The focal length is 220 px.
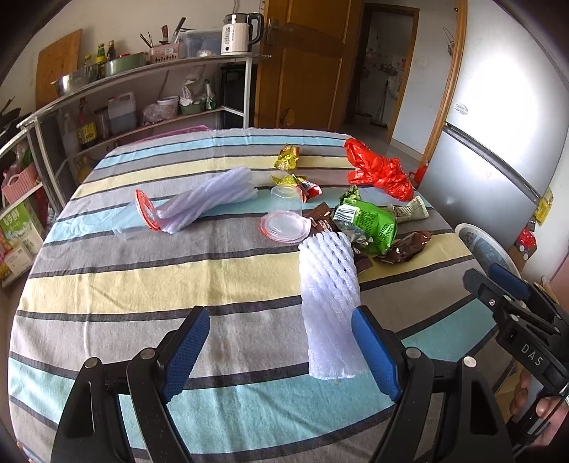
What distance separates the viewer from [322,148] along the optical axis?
382 mm

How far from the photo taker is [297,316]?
0.152 m

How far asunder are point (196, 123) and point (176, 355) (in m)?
1.372

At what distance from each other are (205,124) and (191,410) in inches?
56.22

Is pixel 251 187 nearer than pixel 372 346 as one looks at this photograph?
No

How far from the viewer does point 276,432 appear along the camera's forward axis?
9.4cm

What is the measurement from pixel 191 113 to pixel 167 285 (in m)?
1.216

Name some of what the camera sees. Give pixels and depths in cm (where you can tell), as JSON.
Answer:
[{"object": "white foam net sleeve", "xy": [329, 303]}, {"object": "desk", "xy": [107, 285], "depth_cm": 14.5}]

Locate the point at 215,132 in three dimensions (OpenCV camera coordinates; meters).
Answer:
(-0.140, -0.247, 0.400)

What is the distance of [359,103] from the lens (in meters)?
2.587

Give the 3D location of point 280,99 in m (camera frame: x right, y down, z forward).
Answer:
(-0.012, -0.896, 1.085)

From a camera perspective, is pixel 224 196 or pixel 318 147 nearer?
pixel 224 196

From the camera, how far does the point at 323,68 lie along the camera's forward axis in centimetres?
105.5

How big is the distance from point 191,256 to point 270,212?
0.310 ft

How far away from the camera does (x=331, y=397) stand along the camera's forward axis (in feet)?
0.367

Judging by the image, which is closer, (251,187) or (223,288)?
(223,288)

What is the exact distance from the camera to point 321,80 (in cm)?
112.2

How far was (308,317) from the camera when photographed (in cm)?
13.4
